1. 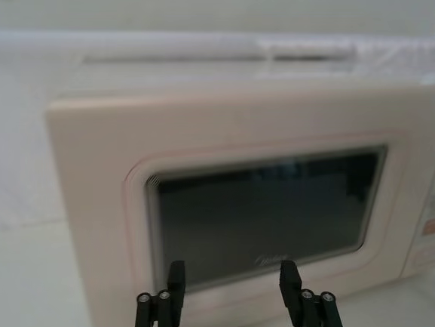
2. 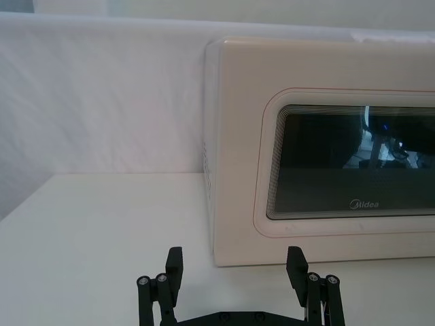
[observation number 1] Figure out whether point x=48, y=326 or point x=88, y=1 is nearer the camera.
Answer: Point x=48, y=326
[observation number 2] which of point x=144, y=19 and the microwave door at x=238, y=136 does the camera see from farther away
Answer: Point x=144, y=19
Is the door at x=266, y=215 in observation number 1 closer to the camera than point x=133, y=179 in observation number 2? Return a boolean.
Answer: True
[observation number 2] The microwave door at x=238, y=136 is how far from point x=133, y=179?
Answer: 356 millimeters
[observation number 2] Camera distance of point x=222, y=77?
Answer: 221 millimeters
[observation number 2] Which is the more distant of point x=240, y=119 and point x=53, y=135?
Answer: Point x=53, y=135
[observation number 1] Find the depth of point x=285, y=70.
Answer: 536 millimeters
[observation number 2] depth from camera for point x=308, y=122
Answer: 250 millimeters
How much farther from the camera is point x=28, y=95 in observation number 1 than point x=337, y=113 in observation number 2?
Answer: 169 millimeters
